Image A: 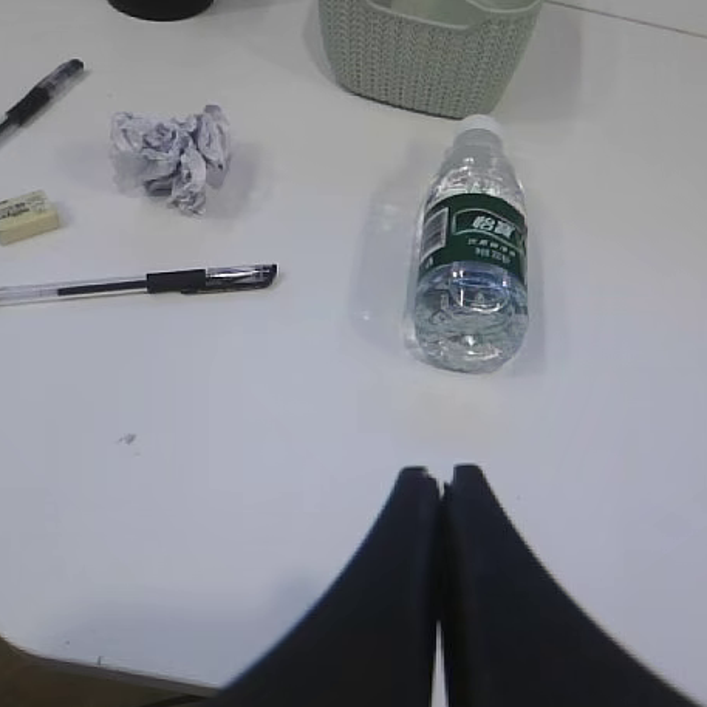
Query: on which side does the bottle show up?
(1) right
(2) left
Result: 1
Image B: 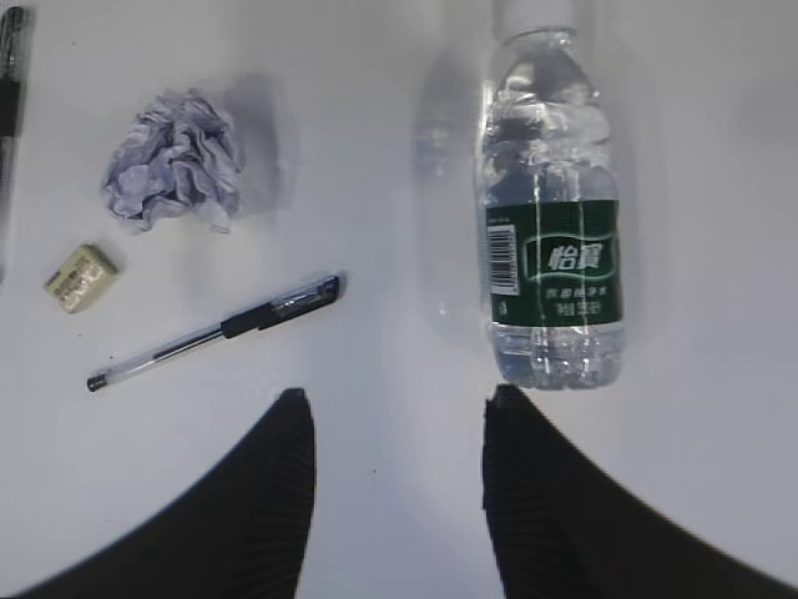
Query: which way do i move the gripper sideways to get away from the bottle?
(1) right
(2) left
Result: 2
